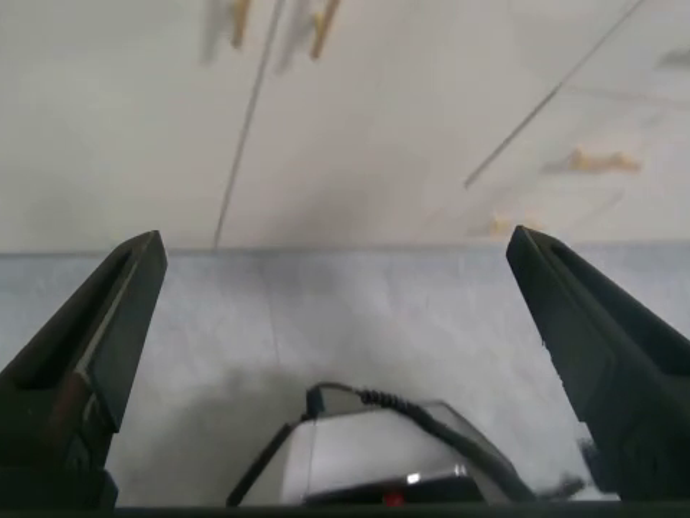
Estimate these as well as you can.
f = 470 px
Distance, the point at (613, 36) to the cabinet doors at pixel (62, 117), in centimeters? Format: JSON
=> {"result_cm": 65.7}
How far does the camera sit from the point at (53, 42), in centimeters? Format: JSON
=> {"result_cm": 42.0}
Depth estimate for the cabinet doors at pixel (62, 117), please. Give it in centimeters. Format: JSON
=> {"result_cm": 49.6}
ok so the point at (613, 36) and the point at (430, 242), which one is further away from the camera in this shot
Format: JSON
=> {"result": "point at (430, 242)"}
